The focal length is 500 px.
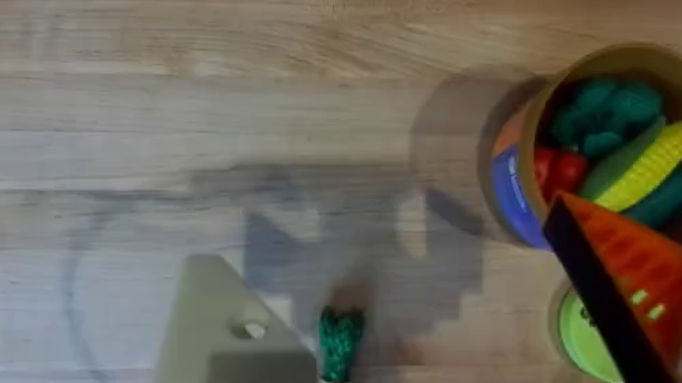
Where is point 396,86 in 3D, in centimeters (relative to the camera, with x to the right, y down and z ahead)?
(4.8, -9.2, 44.6)

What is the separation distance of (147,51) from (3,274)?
217 mm

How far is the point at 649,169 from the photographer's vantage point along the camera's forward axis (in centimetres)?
35.9

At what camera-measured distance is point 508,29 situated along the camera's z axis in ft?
1.554

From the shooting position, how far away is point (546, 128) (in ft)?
1.348

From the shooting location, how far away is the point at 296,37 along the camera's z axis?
0.447 metres

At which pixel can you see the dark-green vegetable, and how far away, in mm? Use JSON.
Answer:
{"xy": [338, 345], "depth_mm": 374}

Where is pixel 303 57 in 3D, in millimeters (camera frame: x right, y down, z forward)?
(-34, -117, 443)

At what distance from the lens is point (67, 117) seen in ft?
1.332

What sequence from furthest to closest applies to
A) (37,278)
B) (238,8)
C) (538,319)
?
(238,8), (538,319), (37,278)

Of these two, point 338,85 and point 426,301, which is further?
point 338,85

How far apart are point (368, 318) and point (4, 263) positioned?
0.948 ft

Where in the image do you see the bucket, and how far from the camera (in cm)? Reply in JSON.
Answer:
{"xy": [510, 184], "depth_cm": 37.6}

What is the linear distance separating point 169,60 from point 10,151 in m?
0.151

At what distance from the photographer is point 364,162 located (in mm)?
425

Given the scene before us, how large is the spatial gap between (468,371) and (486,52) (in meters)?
0.279

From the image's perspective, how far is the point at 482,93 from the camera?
0.454 meters

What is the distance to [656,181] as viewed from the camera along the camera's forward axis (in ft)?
1.195

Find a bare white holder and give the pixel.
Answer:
[221,356]

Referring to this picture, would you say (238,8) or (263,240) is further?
(238,8)
